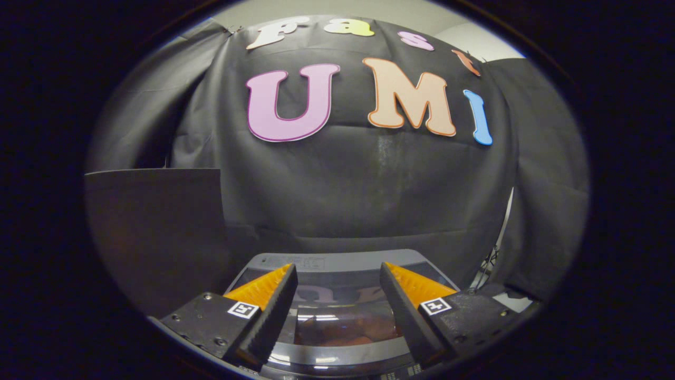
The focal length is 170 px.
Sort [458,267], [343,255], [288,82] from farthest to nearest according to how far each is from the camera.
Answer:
1. [458,267]
2. [288,82]
3. [343,255]

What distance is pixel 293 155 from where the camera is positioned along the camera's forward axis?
44.9 cm

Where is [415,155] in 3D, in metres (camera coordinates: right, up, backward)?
(0.218, 0.140, -0.461)

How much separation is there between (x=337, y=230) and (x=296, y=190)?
181 mm

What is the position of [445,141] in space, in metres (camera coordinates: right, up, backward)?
(0.339, 0.209, -0.462)

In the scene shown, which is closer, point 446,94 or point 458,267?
point 446,94

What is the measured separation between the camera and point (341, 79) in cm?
39.0

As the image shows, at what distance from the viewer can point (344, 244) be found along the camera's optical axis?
0.517 meters

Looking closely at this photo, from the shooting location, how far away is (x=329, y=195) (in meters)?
0.477

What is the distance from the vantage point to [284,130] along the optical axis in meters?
0.427

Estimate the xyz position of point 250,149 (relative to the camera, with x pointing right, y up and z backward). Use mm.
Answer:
(-271, 164, -445)

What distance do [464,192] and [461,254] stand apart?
31.0 centimetres

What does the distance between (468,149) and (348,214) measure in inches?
20.03

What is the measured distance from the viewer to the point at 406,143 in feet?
1.478

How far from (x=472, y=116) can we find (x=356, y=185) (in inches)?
22.76

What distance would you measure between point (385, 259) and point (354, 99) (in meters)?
0.467

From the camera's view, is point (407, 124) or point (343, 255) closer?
point (343, 255)

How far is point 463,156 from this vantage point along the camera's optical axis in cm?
48.2

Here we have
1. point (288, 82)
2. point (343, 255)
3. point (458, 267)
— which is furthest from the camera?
point (458, 267)

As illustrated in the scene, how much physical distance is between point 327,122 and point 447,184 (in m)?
0.437

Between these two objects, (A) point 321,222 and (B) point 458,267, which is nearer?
(A) point 321,222

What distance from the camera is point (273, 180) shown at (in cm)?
46.6

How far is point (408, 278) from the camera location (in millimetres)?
114
